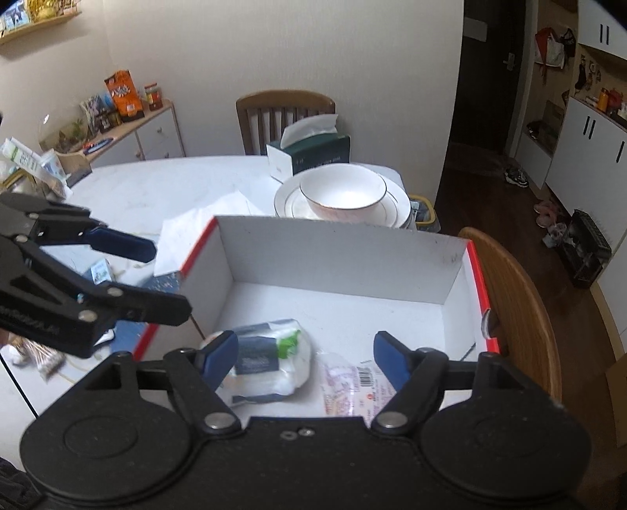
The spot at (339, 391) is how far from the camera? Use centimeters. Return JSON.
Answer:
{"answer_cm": 23}
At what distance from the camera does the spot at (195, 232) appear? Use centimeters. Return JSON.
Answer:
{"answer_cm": 46}
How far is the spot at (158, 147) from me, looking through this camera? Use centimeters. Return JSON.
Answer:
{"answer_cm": 114}
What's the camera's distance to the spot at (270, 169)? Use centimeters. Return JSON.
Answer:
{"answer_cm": 57}
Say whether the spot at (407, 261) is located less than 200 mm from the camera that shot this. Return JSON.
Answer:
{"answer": false}
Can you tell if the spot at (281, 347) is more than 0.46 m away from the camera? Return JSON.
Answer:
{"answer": false}
